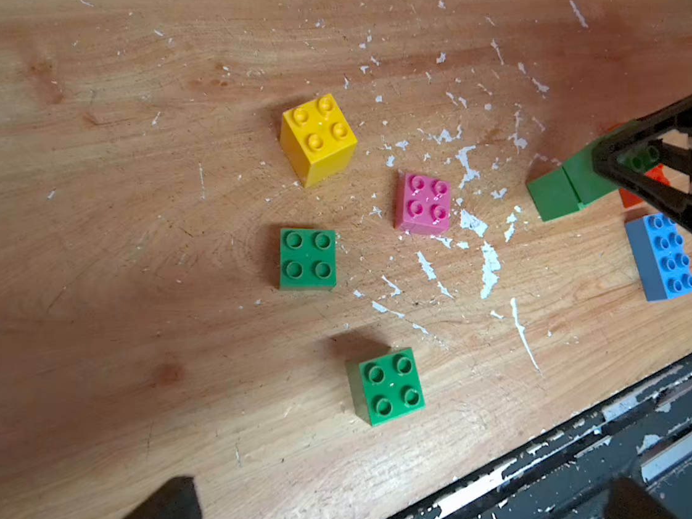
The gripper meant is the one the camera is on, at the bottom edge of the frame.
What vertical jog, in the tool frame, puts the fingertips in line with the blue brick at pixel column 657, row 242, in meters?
0.044 meters down.
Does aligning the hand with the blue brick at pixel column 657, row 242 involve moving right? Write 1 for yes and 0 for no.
1
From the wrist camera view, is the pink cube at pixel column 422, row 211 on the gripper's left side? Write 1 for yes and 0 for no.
0
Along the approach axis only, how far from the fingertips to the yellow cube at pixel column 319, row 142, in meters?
0.173 meters.
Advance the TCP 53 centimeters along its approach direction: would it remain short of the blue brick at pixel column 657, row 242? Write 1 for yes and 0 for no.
0
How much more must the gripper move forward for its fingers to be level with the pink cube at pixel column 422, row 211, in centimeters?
18.5 centimeters.
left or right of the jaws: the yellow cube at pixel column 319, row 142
Left.
